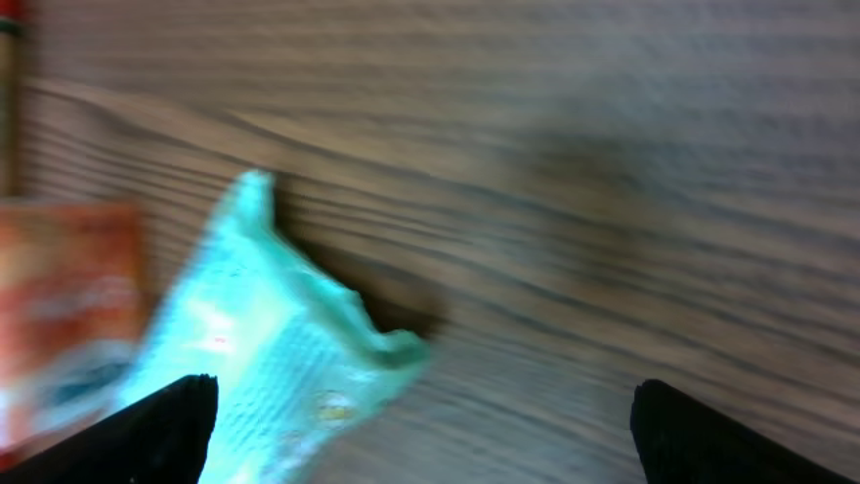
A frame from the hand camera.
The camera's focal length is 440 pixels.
<question>Gripper aimed at the packet at (261, 324), within 2 cm?</question>
<answer>No</answer>
